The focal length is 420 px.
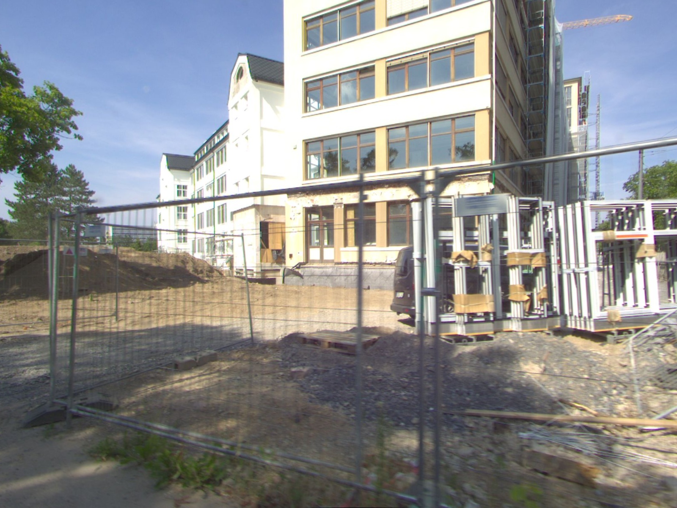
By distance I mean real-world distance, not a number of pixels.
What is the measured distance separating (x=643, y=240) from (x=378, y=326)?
18.1ft

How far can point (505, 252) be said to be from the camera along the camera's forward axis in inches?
297

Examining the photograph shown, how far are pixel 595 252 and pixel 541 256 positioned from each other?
982 mm

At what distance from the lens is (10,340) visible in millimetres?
8502

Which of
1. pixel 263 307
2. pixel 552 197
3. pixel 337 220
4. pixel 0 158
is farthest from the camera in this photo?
pixel 552 197

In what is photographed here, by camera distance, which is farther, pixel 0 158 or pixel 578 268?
pixel 0 158

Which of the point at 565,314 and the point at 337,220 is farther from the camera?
the point at 337,220

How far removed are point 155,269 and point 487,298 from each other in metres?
22.7

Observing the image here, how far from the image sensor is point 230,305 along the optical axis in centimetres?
1364

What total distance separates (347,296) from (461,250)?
952cm

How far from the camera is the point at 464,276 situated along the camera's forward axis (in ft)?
22.5

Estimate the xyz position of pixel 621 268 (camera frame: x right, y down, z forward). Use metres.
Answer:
(5.69, 0.28, 8.11)

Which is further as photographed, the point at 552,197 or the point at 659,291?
the point at 552,197

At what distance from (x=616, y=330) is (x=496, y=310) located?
2.23 metres

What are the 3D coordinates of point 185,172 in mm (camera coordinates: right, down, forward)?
(-28254, -14538, 78558)

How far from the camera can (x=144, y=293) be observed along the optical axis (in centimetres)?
1673

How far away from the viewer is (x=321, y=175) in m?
26.8

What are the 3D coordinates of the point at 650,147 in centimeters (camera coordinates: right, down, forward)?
(139, -45, 181)

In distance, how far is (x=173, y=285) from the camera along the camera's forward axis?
67.1ft

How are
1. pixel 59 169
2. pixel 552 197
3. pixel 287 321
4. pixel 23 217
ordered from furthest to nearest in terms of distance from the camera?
pixel 59 169 → pixel 23 217 → pixel 552 197 → pixel 287 321

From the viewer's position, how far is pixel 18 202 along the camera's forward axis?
7060cm

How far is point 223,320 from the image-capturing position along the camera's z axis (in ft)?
35.6

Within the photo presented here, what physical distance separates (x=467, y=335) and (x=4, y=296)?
56.0 ft
